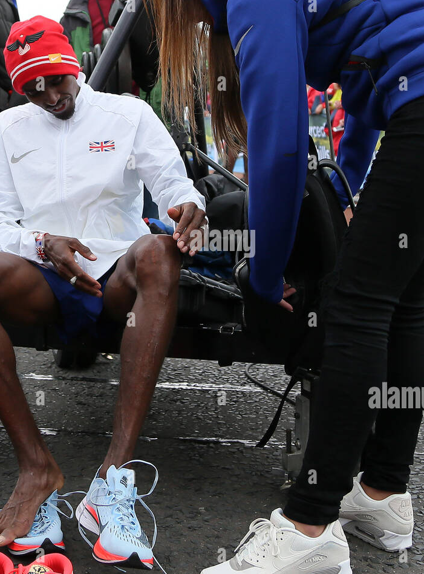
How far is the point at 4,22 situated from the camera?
14.1ft

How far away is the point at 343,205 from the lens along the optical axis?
222 centimetres

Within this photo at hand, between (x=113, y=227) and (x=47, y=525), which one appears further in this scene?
(x=113, y=227)

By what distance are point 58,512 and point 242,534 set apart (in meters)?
0.54

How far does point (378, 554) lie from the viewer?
6.83ft

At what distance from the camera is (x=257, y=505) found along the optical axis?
2.35m

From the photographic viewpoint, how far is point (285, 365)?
2222 millimetres

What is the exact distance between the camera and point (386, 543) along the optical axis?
2082 mm

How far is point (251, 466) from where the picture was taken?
2.68 meters

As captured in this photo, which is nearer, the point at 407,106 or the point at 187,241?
the point at 407,106

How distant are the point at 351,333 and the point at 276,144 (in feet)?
1.59

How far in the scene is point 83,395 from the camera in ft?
11.5

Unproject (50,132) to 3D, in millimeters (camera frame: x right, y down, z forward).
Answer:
(-578, -554, 2692)

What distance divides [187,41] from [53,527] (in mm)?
1346

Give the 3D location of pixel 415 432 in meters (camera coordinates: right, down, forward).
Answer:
(0.57, 0.40, 2.10)

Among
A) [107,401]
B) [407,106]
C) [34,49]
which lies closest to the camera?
[407,106]

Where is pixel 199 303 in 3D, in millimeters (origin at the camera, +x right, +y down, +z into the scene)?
(-43, 57, 2538)

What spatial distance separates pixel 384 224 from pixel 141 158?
3.77 ft

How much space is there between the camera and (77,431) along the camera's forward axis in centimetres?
302

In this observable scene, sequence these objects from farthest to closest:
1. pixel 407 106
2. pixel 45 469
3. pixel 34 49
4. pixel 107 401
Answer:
pixel 107 401 → pixel 34 49 → pixel 45 469 → pixel 407 106

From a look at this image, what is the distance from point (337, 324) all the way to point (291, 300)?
30cm

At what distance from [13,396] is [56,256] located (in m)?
0.45

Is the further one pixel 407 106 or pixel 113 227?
pixel 113 227
